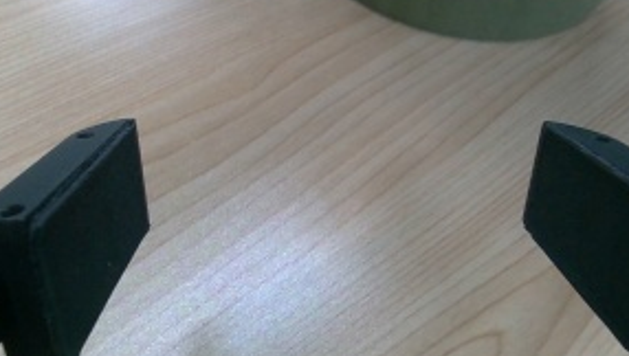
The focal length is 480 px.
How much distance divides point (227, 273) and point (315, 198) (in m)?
0.039

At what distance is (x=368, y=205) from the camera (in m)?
0.164

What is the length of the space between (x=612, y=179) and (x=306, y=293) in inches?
3.62

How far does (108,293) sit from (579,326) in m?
0.134

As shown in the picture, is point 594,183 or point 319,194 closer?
point 594,183

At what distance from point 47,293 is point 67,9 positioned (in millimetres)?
179

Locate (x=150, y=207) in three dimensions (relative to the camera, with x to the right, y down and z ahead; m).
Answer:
(-0.054, 0.010, 0.158)

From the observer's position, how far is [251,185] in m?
0.165

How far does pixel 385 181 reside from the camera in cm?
17.0

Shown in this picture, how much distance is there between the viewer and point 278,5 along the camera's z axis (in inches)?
8.51

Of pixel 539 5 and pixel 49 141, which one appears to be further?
pixel 539 5

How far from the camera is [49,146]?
6.59 inches

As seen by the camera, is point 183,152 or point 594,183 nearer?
point 594,183

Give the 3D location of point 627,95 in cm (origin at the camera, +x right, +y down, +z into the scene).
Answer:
(13.3, -3.5, 20.1)

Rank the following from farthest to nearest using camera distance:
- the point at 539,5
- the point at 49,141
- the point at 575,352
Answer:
the point at 539,5
the point at 49,141
the point at 575,352

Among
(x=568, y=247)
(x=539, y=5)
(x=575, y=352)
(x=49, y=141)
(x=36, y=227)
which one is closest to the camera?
(x=36, y=227)

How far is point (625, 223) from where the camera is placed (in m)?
0.076

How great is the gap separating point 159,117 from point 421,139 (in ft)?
0.324

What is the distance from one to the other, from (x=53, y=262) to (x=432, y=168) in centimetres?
13.4

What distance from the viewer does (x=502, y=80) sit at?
0.201 metres

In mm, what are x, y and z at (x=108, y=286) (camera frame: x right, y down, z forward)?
(-37, 20, 86)

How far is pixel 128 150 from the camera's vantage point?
3.69 inches

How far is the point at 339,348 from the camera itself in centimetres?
13.9
